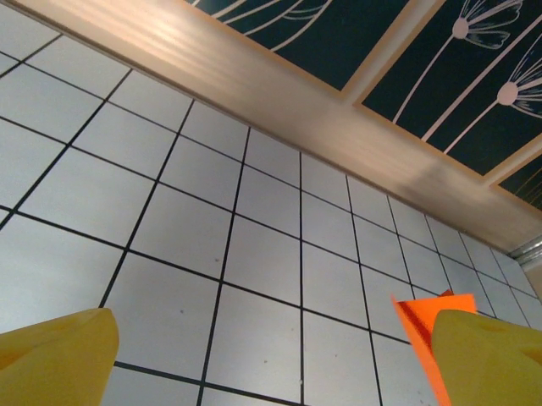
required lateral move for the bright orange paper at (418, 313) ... right
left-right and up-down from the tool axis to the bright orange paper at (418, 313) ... 12 cm right / 13 cm down
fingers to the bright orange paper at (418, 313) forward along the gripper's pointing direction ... 14 cm
